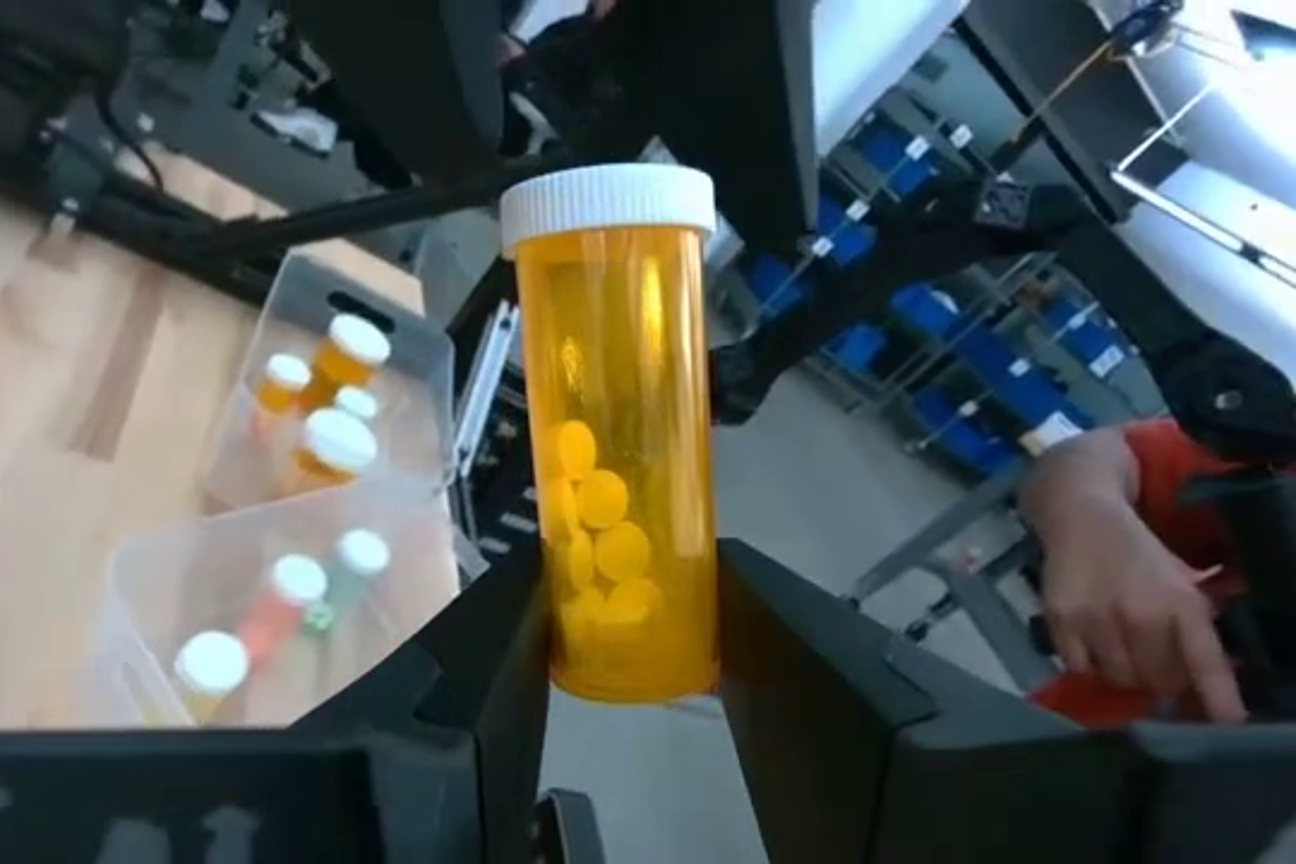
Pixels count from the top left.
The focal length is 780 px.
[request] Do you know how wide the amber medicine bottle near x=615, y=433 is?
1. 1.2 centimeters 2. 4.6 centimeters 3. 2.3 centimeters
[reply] 3. 2.3 centimeters
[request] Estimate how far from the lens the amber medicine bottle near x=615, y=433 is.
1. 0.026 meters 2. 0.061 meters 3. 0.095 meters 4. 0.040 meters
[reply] 3. 0.095 meters
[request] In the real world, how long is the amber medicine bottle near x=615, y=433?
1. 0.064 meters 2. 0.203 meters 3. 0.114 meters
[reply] 1. 0.064 meters
